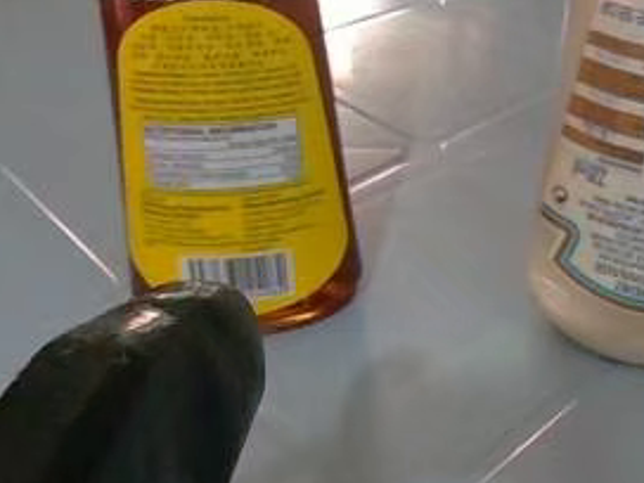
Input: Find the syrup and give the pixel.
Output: (221, 112)
